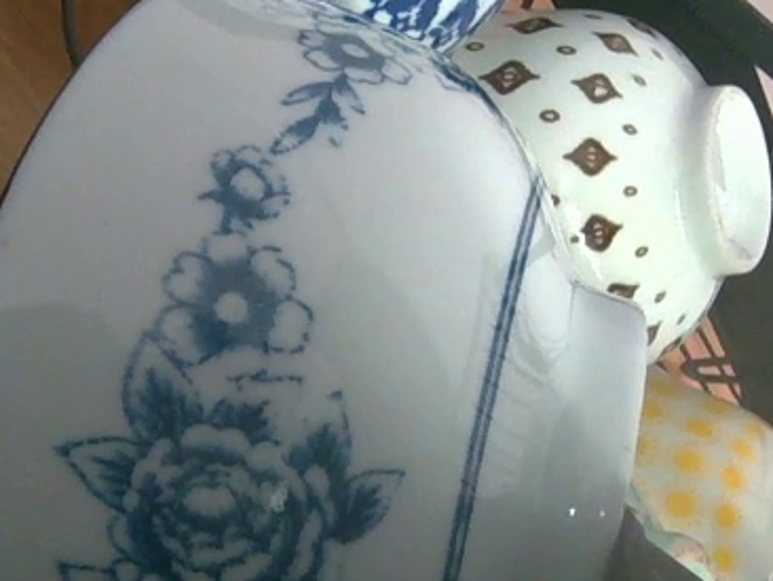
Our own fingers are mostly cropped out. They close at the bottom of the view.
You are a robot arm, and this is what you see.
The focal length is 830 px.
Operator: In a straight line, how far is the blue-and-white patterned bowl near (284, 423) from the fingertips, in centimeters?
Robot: 3.6 cm
